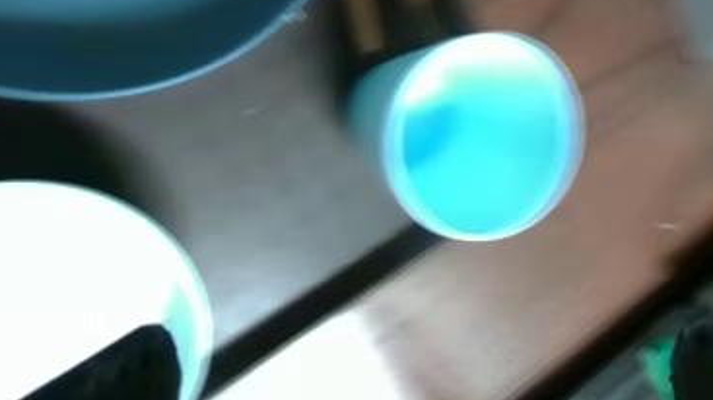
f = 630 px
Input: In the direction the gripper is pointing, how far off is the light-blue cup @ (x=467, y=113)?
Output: 8.0 in.
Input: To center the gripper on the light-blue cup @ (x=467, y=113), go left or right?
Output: Right.
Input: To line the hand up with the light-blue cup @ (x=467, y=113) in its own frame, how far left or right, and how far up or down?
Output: 0.7 in to the right / 2.0 in down.
